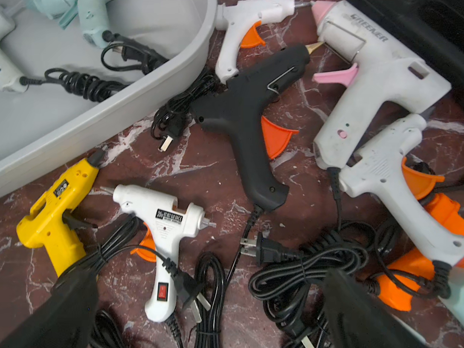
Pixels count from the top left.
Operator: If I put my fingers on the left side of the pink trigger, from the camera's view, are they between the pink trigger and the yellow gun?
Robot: yes
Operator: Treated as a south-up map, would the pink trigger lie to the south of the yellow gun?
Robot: yes
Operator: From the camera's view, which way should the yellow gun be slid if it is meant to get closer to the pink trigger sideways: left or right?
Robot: right
